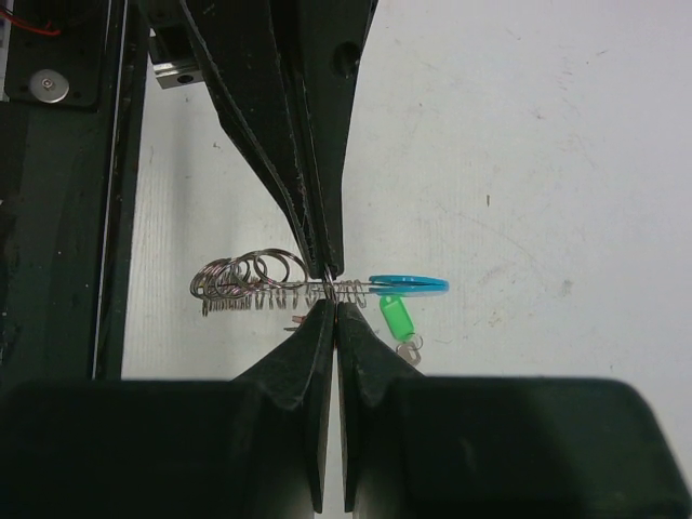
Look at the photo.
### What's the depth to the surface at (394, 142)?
43.6 cm

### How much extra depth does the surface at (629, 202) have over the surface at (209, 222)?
11.9 cm

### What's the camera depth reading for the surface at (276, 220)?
39.6 cm

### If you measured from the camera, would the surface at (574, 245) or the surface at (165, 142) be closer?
The surface at (165, 142)

